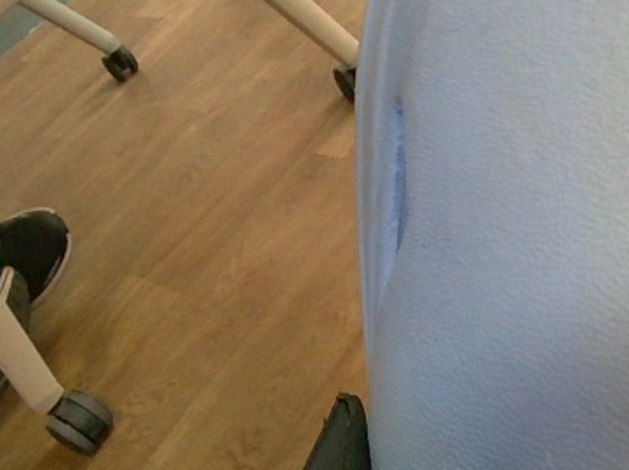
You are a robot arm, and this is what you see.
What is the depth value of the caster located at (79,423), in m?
0.661
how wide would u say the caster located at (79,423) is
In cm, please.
5.5
